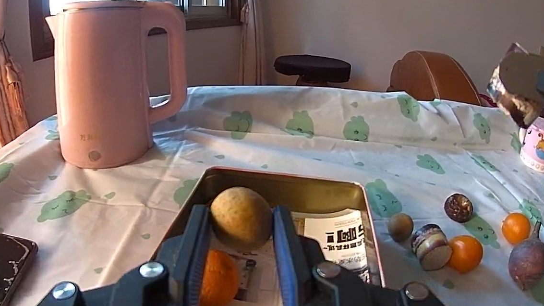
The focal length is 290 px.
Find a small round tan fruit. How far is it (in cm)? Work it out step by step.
Location: (242, 217)
Edge pixels: (212, 219), (272, 219)
Size in pixels = 272 − 212 = 60 px
Actual size ≈ 2.3 cm
Depth = focal length × actual size ÷ size in pixels = 290 × 2.3 ÷ 60 = 11.1 cm
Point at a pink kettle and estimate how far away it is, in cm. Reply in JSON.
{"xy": [106, 113], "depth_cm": 34.0}
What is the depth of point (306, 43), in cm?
249.7
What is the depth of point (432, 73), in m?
1.24
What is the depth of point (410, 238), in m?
0.24
